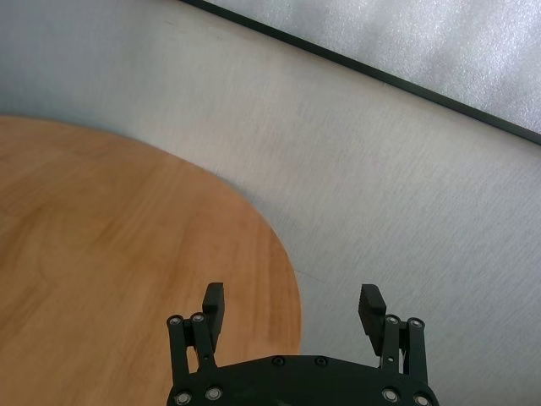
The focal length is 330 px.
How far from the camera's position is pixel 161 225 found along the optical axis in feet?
1.36

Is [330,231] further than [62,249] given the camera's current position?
Yes

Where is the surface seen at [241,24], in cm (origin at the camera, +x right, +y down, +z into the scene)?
(-4.0, -24.8, 45.7)

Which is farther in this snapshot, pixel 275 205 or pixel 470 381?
pixel 470 381

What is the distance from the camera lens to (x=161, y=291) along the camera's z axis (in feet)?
1.07

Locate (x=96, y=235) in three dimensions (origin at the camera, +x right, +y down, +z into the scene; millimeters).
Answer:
(-189, 33, 361)

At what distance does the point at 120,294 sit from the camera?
307 millimetres

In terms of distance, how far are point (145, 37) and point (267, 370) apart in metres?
0.56

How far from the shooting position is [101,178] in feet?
1.49

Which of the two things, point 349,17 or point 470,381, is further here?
point 470,381

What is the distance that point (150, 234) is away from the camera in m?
0.39

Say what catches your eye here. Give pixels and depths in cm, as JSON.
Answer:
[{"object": "table", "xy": [102, 238], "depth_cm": 36.1}]

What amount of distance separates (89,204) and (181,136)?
0.22 metres

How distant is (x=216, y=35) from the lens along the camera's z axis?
497 millimetres

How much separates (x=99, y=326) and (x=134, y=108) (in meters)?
0.42

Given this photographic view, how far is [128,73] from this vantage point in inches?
21.96

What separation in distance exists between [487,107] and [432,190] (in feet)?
0.44

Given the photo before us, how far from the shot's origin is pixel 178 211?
452 mm
